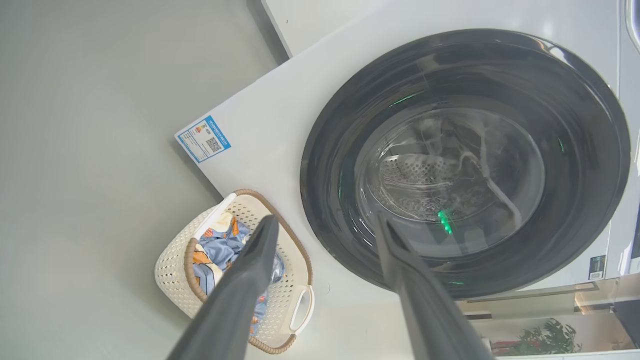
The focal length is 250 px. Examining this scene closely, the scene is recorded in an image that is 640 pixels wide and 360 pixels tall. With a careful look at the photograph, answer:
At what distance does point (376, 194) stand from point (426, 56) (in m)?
0.266

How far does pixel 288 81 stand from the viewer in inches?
15.10

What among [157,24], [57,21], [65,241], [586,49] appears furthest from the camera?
[157,24]

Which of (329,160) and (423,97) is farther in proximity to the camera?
(329,160)

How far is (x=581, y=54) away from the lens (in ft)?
0.911

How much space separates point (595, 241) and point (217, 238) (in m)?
0.661

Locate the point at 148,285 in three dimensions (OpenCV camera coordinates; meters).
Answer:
(-0.281, 0.184, 0.405)

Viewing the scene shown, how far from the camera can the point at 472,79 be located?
1.056 feet

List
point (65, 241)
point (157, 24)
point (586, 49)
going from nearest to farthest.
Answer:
point (586, 49) < point (65, 241) < point (157, 24)

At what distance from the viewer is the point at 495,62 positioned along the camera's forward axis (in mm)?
302

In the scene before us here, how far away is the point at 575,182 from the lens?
1.091 feet

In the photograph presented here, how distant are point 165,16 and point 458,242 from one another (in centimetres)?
83.5

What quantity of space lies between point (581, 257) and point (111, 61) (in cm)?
92.9

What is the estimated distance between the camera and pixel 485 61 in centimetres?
30.4

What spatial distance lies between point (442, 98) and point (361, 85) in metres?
0.117

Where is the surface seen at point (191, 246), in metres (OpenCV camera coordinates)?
(-0.179, 0.102, 0.349)

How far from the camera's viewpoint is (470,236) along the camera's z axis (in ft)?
1.491

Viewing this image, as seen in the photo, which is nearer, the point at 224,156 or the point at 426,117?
the point at 426,117

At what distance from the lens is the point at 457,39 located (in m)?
0.297

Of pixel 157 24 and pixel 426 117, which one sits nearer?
pixel 426 117

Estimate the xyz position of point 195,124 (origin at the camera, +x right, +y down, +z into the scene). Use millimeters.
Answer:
(-234, -93, 471)

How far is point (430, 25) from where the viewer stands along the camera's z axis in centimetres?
31.0

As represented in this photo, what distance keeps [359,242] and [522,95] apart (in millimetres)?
341
